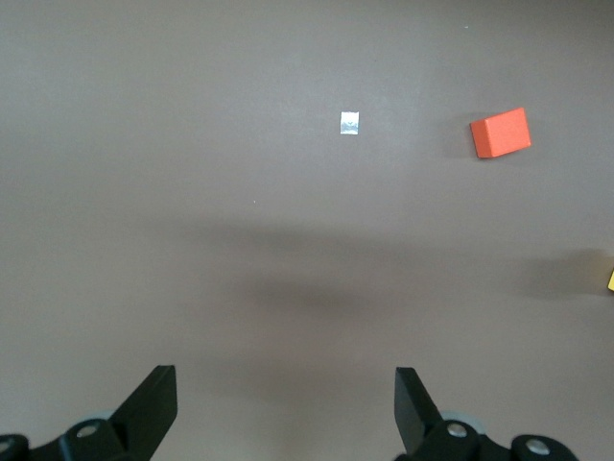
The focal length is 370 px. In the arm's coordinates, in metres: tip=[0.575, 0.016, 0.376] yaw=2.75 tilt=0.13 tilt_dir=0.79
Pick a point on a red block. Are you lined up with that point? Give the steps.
Red block: at (502, 133)
Where the gripper would land: (316, 222)
Gap right in the picture: about 0.233 m
Gap up in the picture: about 0.117 m
Picture right, in the arm's axes = (cos(yaw), sin(yaw)) = (cos(2.75), sin(2.75)) = (-0.924, 0.382)
Picture up, in the arm's axes = (-sin(yaw), cos(yaw)) = (-0.382, -0.924)
Move = gap right * picture right + gap up * picture up = 0.233 * (-0.924, 0.382) + 0.117 * (-0.382, -0.924) = (-0.260, -0.019) m
New position = tip + move = (0.575, 0.016) + (-0.260, -0.019) = (0.315, -0.003) m
Length of the move = sqrt((-0.260)^2 + (-0.019)^2) = 0.261 m
Lined up (within 0.02 m)? 0.261 >= 0.02, so no
